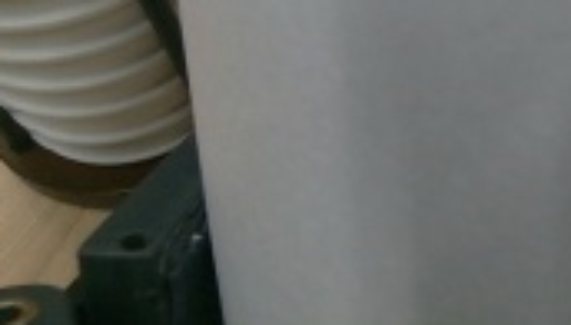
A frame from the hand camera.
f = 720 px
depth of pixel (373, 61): 4.9 centimeters
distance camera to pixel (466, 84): 4.7 centimeters
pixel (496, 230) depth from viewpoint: 5.1 centimeters
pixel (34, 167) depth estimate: 25.3 centimeters
